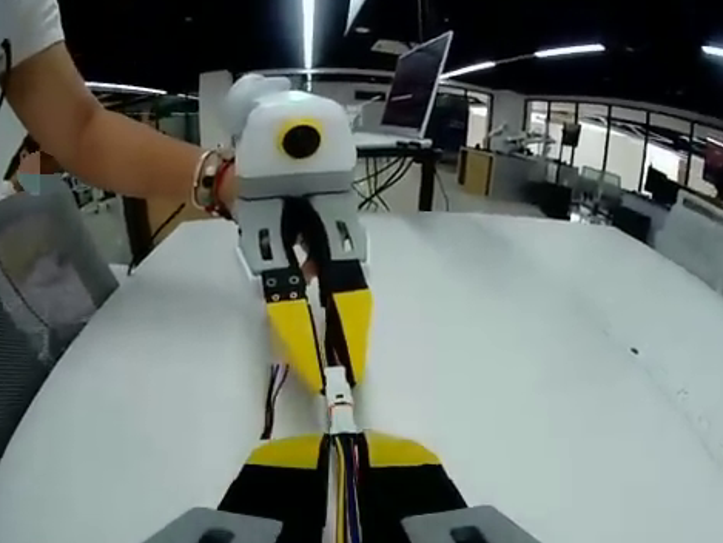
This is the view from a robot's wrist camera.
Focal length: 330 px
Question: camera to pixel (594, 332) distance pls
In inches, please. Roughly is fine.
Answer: approx. 11 in

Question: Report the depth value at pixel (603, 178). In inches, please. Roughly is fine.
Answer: approx. 158 in

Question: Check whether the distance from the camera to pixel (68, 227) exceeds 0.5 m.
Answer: no

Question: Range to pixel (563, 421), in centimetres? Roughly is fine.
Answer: approx. 19 cm

